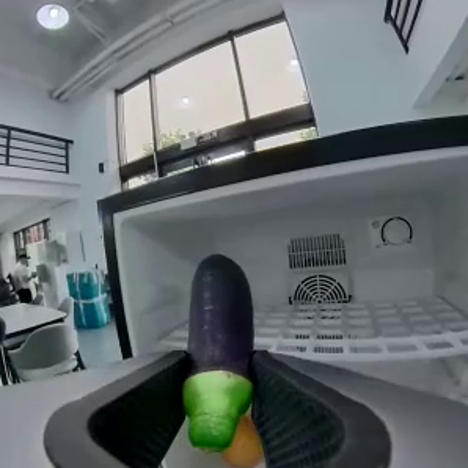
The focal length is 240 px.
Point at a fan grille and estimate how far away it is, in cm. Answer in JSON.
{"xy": [319, 288], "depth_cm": 34.0}
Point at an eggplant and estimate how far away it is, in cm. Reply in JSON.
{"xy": [217, 391], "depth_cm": 8.8}
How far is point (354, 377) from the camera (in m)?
0.073
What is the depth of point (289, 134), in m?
3.059
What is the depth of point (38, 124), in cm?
370.0
